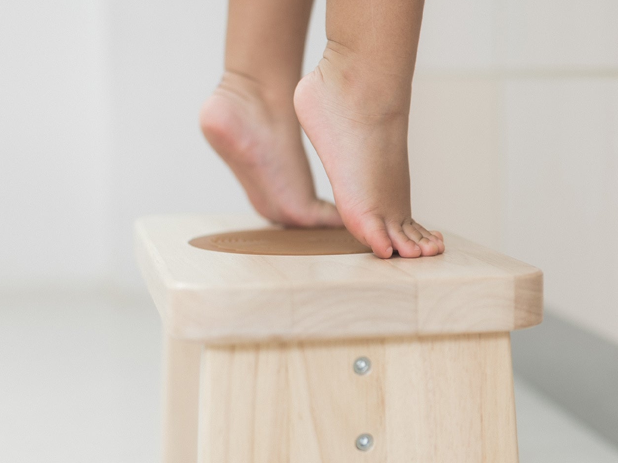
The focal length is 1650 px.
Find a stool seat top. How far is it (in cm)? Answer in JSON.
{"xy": [322, 285], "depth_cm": 82.3}
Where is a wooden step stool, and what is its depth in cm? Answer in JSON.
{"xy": [337, 440], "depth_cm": 84.6}
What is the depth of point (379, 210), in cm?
93.7
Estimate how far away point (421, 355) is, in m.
0.851
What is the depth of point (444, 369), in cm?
85.4
